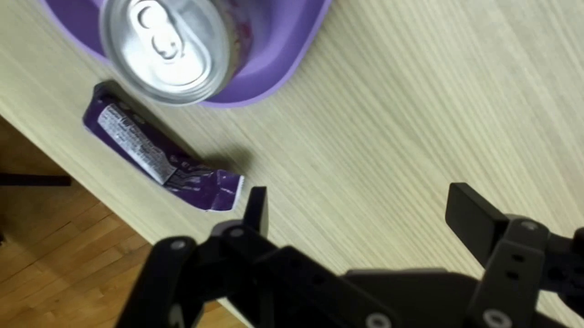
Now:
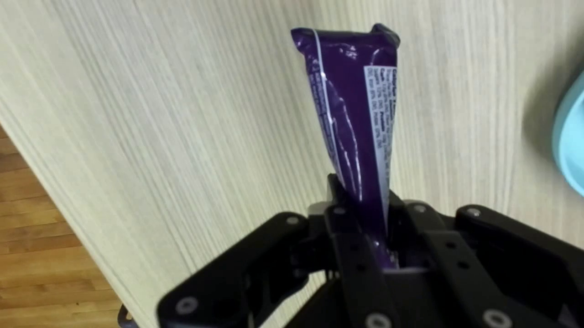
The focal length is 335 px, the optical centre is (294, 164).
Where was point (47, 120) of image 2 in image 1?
hidden
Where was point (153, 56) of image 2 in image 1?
[273, 170]
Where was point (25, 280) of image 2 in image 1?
out of view
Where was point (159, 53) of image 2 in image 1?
[276, 166]
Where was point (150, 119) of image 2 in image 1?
[284, 219]
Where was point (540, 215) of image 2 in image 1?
out of view
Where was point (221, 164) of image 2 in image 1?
[356, 236]
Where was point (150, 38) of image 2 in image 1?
[266, 158]
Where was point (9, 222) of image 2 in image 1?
hidden
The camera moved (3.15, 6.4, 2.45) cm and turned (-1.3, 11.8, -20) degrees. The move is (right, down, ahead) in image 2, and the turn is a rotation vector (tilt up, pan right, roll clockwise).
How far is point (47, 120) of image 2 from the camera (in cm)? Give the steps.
Match in image 1: hidden, so can't triangulate
Depth by eye ≈ 28.5 cm
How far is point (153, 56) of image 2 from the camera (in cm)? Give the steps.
Match in image 1: (273, 170)
Lens distortion: small
Without the rotation = (273, 170) rotated by (1.3, -11.8, 20) degrees = (204, 143)
Shift in y = 143 - 56 = 87 px
Pixels from centre = 143 - 164 = -21 px
Depth = (focal length · move down - pixels from centre · move ahead) / shift = (335 · 6.4 - (-21) · 2.45) / 87 = (2144 - (-51.45)) / 87 = 2195.45 / 87 = 25.2 cm
